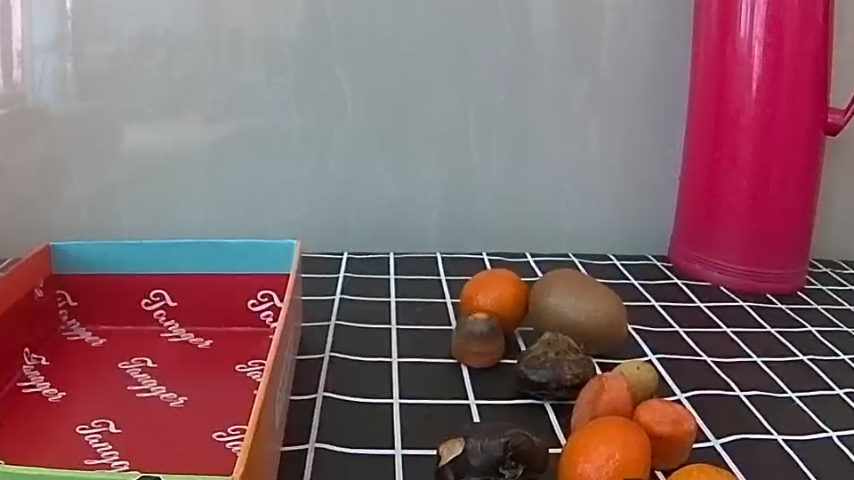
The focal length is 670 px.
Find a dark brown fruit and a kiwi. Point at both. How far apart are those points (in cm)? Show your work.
Dark brown fruit: pixel (484, 461), depth ≈ 24.7 cm
Kiwi: pixel (573, 305), depth ≈ 37.4 cm
Gap in the image plane ≈ 9.4 cm
Depth gap = 37.4 - 24.7 = 12.7 cm
Straight-line distance = √(gap in the image plane² + depth gap²) = √(9.4² + 12.7²) = 15.8 cm
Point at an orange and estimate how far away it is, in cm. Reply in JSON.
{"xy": [603, 453], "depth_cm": 24.2}
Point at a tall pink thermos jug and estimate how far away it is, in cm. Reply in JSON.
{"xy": [761, 44], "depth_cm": 43.5}
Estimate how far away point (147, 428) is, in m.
0.30
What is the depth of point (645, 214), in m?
0.60
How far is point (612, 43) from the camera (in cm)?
53.9
